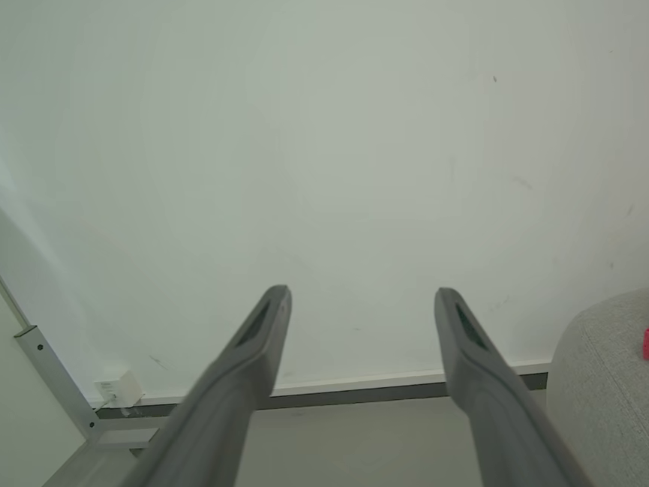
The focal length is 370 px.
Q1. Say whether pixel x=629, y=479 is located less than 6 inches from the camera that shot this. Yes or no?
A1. No

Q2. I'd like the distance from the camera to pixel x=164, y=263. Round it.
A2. Its depth is about 84 centimetres.

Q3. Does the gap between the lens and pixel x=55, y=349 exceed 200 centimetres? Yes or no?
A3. No

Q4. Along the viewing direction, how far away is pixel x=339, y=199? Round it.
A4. Roughly 67 centimetres from the viewpoint.

